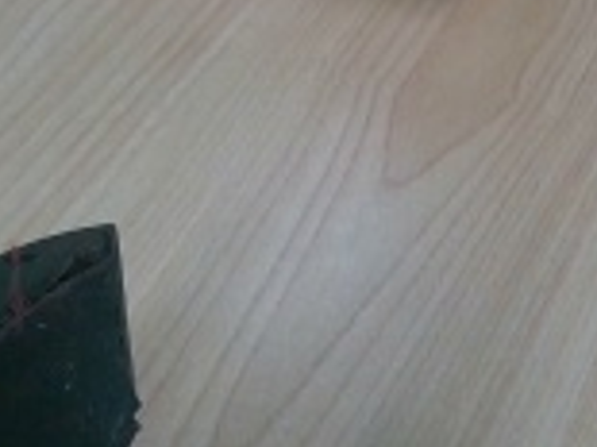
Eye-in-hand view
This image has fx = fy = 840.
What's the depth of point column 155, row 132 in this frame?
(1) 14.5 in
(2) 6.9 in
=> 2
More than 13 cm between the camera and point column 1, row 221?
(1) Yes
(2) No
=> 1
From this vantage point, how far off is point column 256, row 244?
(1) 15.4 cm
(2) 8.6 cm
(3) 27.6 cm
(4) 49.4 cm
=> 1
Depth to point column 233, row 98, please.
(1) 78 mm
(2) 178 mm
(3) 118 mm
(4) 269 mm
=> 2
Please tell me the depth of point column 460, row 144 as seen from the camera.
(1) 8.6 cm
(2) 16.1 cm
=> 2
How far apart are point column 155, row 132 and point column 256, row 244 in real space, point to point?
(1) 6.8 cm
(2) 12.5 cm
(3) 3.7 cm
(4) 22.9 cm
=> 3
